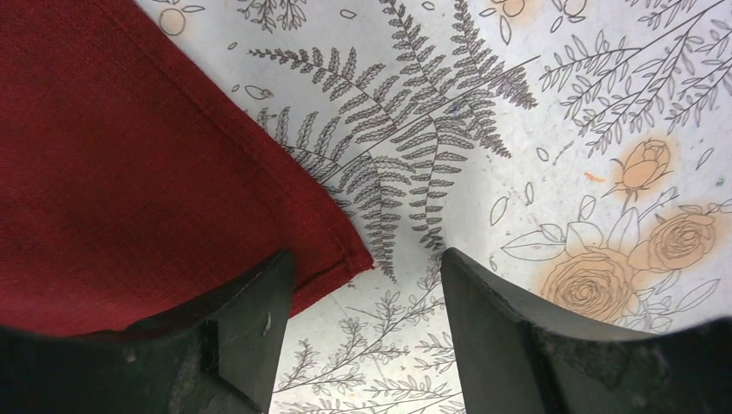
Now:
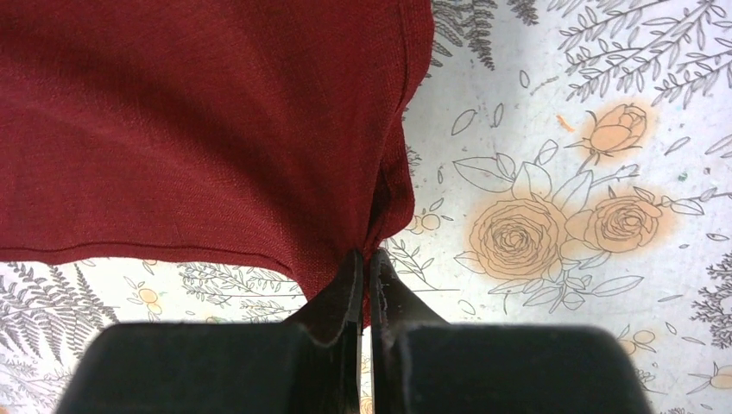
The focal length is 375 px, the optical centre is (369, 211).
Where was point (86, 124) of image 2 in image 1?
hidden
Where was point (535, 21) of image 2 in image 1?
[534, 103]
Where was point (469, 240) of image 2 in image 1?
hidden
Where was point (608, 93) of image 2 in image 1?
[624, 138]
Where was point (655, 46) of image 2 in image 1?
[651, 86]
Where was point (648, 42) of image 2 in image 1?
[644, 85]
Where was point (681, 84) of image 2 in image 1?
[687, 108]
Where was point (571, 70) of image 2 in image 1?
[582, 131]
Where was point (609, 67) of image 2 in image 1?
[617, 117]
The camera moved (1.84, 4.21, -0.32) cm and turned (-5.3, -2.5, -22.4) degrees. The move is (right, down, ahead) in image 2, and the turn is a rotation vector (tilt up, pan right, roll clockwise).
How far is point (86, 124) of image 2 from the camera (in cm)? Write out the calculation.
In image 1: hidden, so can't triangulate
Estimated depth ≈ 16.9 cm
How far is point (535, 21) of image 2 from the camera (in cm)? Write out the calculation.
In image 1: (534, 103)
Lens distortion: small
Without the rotation = (534, 103) rotated by (5.3, 2.5, 22.4) degrees = (595, 141)
Disparity in y = 141 - 21 = 120 px
Pixels from centre = 141 - 211 = -70 px
Depth = (focal length * move down - pixels from centre * move ahead) / disparity = (375 * 4.21 - (-70) * (-0.32)) / 120 = (1578.75 - 22.4) / 120 = 1556.35 / 120 = 13.0 cm
